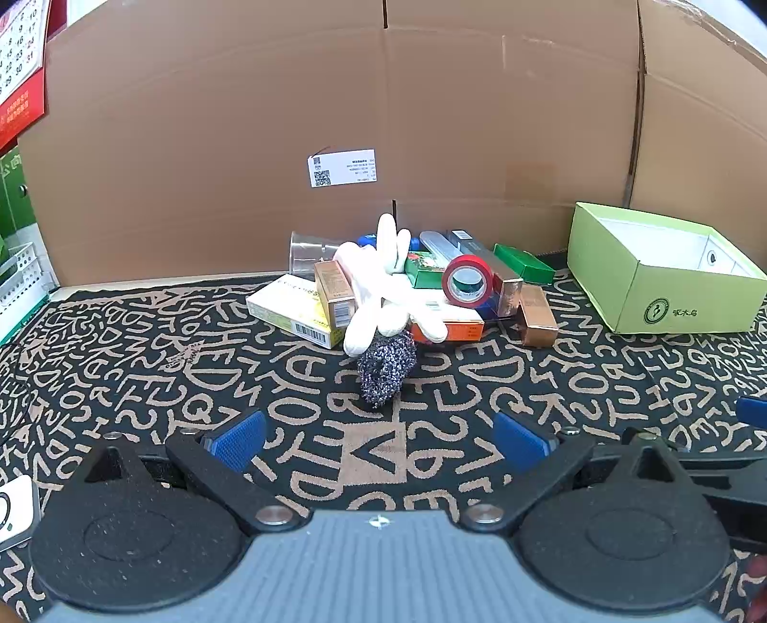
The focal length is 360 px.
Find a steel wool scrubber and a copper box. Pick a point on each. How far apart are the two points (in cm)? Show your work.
Steel wool scrubber: pixel (386, 367), depth ≈ 25.9 cm
Copper box: pixel (537, 314), depth ≈ 32.5 cm
Difference across the image ≈ 15.5 cm
Depth difference = 32.5 - 25.9 = 6.6 cm
Distance = √(difference across the image² + depth difference²) = √(15.5² + 6.6²) = 16.8 cm
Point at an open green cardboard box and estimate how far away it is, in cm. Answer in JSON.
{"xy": [662, 273], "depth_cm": 26.8}
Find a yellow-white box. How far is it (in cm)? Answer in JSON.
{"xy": [297, 312], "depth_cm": 35.3}
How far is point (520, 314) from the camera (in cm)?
34.0
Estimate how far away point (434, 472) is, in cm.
22.1
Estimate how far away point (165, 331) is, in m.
0.36
